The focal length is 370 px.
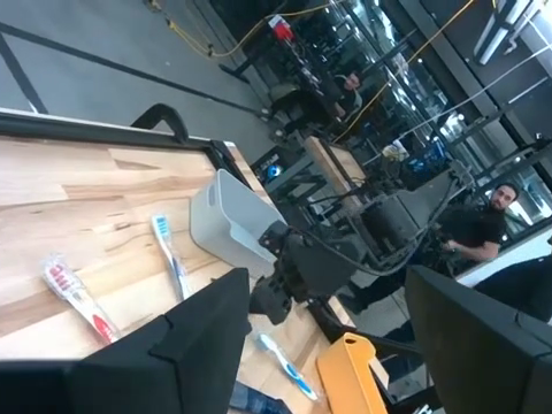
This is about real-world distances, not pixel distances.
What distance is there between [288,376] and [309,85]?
430.4 centimetres

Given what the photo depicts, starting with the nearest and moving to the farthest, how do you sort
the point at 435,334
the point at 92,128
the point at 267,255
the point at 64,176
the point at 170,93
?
the point at 435,334 < the point at 64,176 < the point at 92,128 < the point at 267,255 < the point at 170,93

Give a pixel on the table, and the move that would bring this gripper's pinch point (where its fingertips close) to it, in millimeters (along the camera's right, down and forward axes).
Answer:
(43, 219), offset (-283, -6, 332)

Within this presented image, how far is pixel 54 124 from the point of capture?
0.52m

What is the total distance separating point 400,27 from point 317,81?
1.22 m

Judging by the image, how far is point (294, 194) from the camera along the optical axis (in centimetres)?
330.9

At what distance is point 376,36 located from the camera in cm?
454.6

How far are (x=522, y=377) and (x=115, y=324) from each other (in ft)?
1.47

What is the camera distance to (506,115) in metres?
4.45

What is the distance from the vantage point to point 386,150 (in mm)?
3734

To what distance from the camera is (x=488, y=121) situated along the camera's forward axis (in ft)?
14.48

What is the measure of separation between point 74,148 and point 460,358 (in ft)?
1.93

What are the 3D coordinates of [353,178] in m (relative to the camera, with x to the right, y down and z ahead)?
(0.494, -0.178, 2.336)

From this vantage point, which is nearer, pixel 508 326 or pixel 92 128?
pixel 508 326

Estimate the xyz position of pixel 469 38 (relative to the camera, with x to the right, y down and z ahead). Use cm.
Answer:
(236.5, -205.5, 438.9)

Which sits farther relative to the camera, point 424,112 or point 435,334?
point 424,112

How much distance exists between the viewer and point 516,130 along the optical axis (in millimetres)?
4425

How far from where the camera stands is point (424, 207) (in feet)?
1.72
